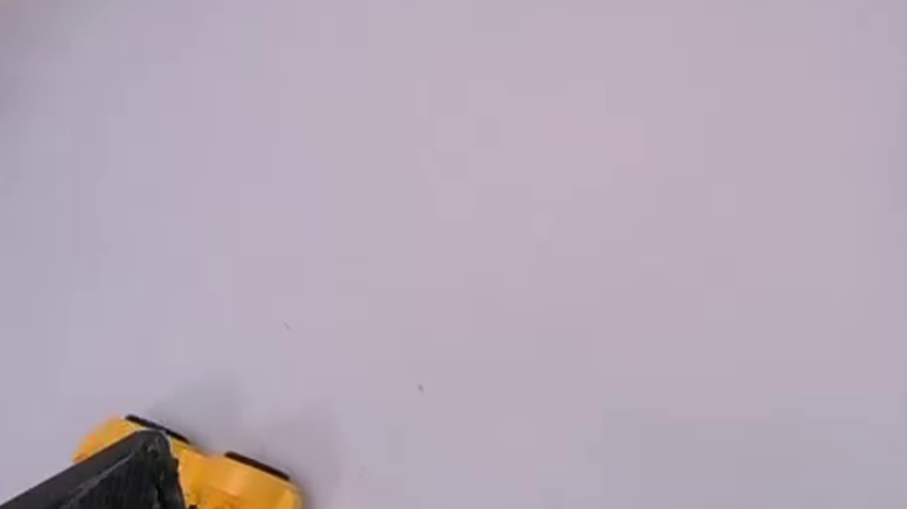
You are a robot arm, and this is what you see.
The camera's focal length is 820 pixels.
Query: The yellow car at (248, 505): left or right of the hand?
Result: It's left for the yellow car at (248, 505).
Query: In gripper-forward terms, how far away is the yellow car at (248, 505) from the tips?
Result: Around 149 mm to go.
